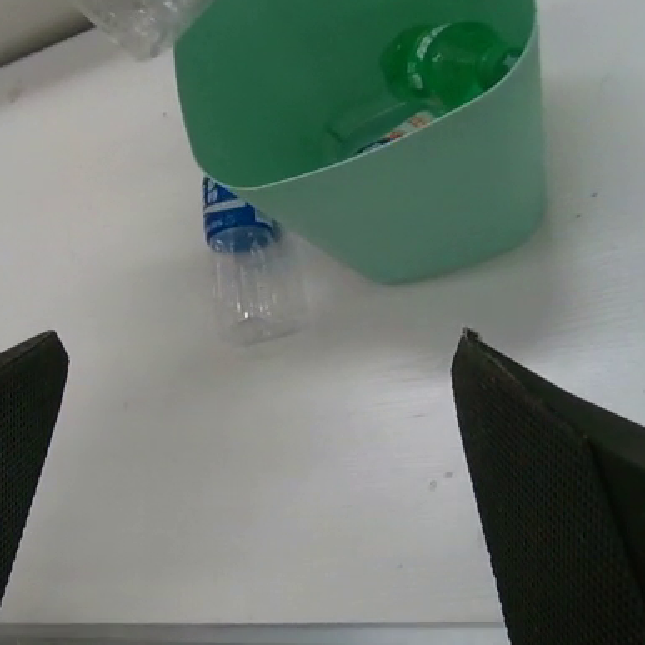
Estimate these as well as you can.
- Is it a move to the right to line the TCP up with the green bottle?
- yes
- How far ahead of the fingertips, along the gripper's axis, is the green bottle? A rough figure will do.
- 33 cm
